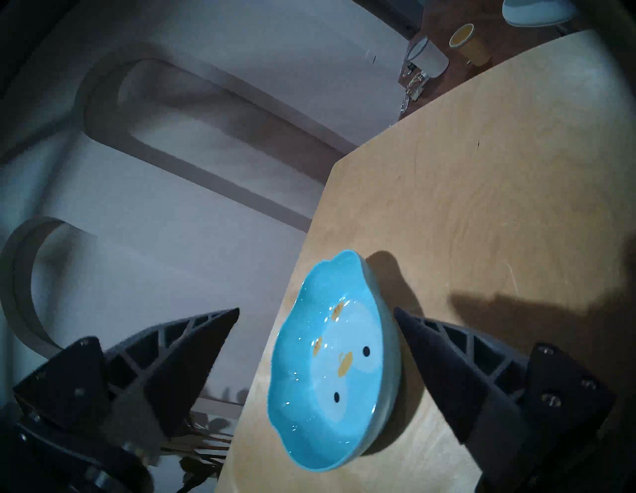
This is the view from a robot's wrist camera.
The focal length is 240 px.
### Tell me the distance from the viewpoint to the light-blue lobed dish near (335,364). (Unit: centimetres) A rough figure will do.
29

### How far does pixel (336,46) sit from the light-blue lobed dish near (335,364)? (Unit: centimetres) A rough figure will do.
238

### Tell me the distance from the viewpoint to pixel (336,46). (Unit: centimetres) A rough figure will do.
182

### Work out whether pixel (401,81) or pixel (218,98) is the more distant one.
pixel (401,81)

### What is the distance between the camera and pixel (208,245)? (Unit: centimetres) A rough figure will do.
140

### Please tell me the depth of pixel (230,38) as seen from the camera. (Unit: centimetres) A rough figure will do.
148

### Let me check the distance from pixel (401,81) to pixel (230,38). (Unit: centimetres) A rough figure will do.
162

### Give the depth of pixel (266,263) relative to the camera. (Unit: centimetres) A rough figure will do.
153

